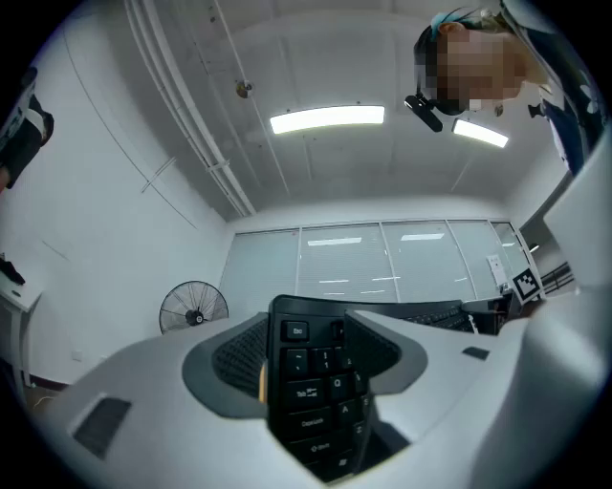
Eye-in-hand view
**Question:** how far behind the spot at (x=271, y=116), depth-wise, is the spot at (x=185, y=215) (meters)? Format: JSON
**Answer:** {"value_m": 0.32}

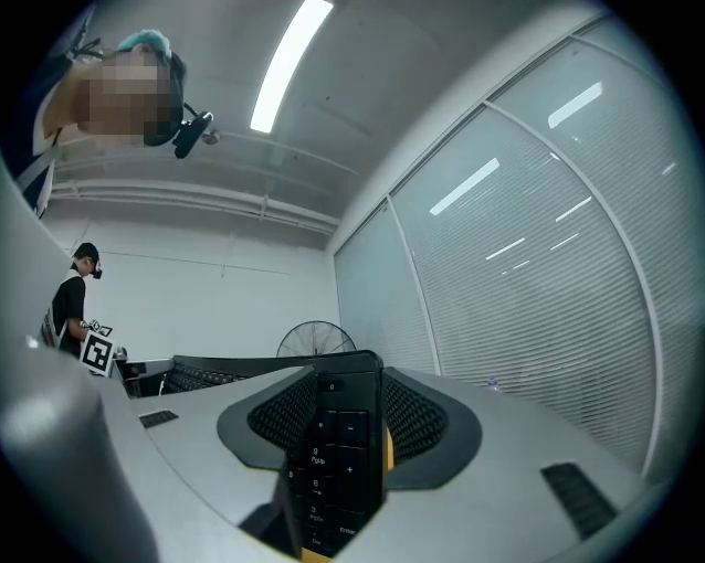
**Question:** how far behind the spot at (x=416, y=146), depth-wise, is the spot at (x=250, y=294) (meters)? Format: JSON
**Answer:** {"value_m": 0.49}

